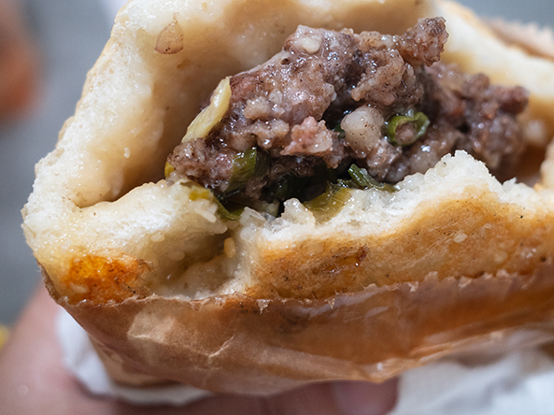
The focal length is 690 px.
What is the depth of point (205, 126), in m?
0.095
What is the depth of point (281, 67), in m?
0.098
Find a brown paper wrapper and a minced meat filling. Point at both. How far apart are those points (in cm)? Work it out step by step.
Brown paper wrapper: pixel (370, 323), depth ≈ 10.5 cm
Minced meat filling: pixel (350, 116), depth ≈ 10.1 cm
Offset in the image plane ≈ 3.1 cm
Depth offset = 10.5 - 10.1 = 0.4 cm
Straight-line distance = √(offset in the image plane² + depth offset²) = √(3.1² + 0.4²) = 3.1 cm
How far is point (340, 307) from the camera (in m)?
0.100
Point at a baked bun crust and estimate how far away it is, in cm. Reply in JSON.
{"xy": [374, 240], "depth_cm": 9.4}
